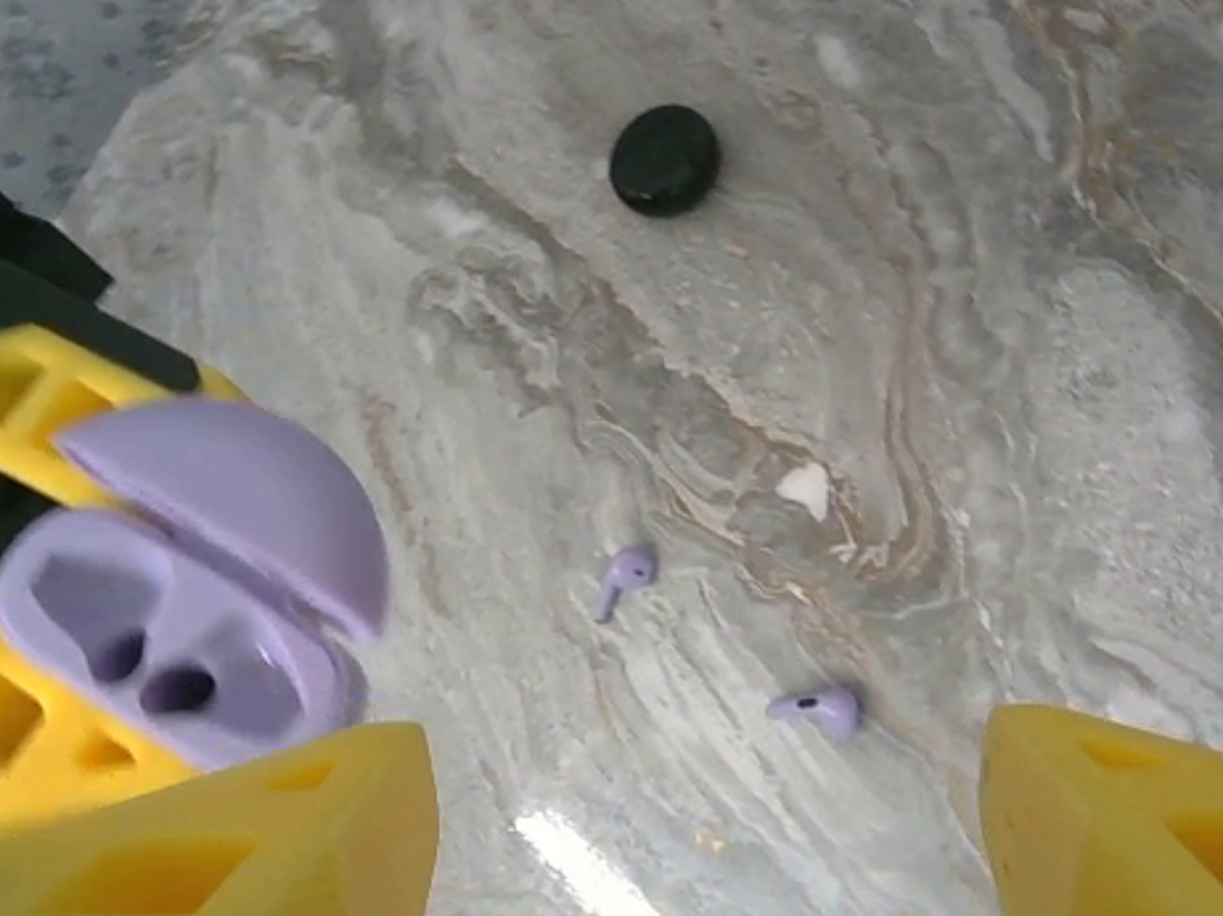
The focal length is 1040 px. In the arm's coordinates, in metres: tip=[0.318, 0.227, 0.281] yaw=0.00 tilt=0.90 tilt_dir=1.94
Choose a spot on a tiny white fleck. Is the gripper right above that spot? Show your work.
Tiny white fleck: at (803, 491)
Going straight down, the gripper lands at: (1058, 768)
Offset right in the image ≈ -0.077 m
Offset up in the image ≈ 0.097 m
Image right, in the arm's axes = (cos(yaw), sin(yaw)) = (cos(0.00), sin(0.00)) = (1.000, 0.000)
Image up, in the arm's axes = (-sin(yaw), cos(yaw)) = (0.000, 1.000)
Move = offset right × image right + offset up × image up = -0.077 × (1.000, 0.000) + 0.097 × (0.000, 1.000) = (-0.077, 0.097) m
New position = tip + move = (0.318, 0.227) + (-0.077, 0.097) = (0.241, 0.324) m
Length of the move = √((-0.077)² + 0.097²) = 0.124 m
Lined up (within 0.02 m)? 0.124 ≥ 0.02, so no
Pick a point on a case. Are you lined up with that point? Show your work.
Case: at (176, 581)
Going straight down, the gripper lands at: (1058, 768)
Offset right in the image ≈ -0.073 m
Offset up in the image ≈ 0.022 m
Image right, in the arm's axes = (cos(yaw), sin(yaw)) = (cos(0.00), sin(0.00)) = (1.000, 0.000)
Image up, in the arm's axes = (-sin(yaw), cos(yaw)) = (0.000, 1.000)
Move = offset right × image right + offset up × image up = -0.073 × (1.000, 0.000) + 0.022 × (0.000, 1.000) = (-0.073, 0.022) m
New position = tip + move = (0.318, 0.227) + (-0.073, 0.022) = (0.245, 0.249) m
Length of the move = √((-0.073)² + 0.022²) = 0.076 m
Lined up (within 0.02 m)? 0.076 ≥ 0.02, so no
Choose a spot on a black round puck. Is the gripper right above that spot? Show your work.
Black round puck: at (668, 160)
Going straight down, the gripper lands at: (1058, 768)
Offset right in the image ≈ -0.119 m
Offset up in the image ≈ 0.237 m
Image right, in the arm's axes = (cos(yaw), sin(yaw)) = (cos(0.00), sin(0.00)) = (1.000, 0.000)
Image up, in the arm's axes = (-sin(yaw), cos(yaw)) = (0.000, 1.000)
Move = offset right × image right + offset up × image up = -0.119 × (1.000, 0.000) + 0.237 × (0.000, 1.000) = (-0.119, 0.237) m
New position = tip + move = (0.318, 0.227) + (-0.119, 0.237) = (0.199, 0.464) m
Length of the move = √((-0.119)² + 0.237²) = 0.265 m
Lined up (within 0.02 m)? 0.265 ≥ 0.02, so no
